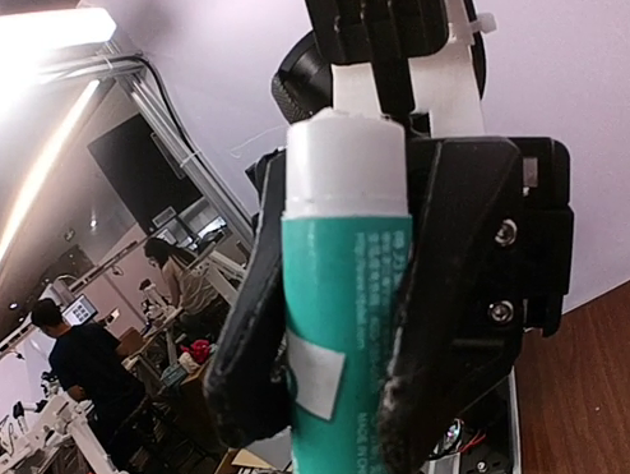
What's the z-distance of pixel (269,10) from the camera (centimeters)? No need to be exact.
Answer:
Maybe 58 cm.
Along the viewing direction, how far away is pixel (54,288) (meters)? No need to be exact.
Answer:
Maybe 3.24 m.
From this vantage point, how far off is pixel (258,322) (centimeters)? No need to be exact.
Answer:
7 cm or so.
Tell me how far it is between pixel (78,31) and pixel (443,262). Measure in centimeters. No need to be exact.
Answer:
That's roughly 63 cm.
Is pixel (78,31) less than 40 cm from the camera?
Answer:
no
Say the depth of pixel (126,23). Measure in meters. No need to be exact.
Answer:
Depth: 0.65 m.
